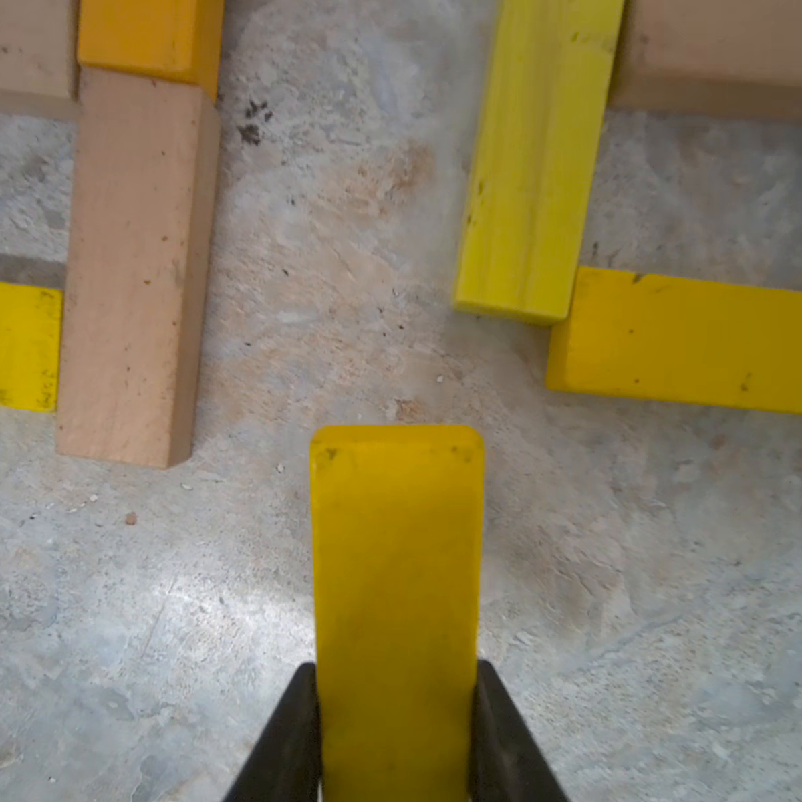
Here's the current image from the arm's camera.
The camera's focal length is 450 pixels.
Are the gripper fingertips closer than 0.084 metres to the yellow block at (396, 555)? yes
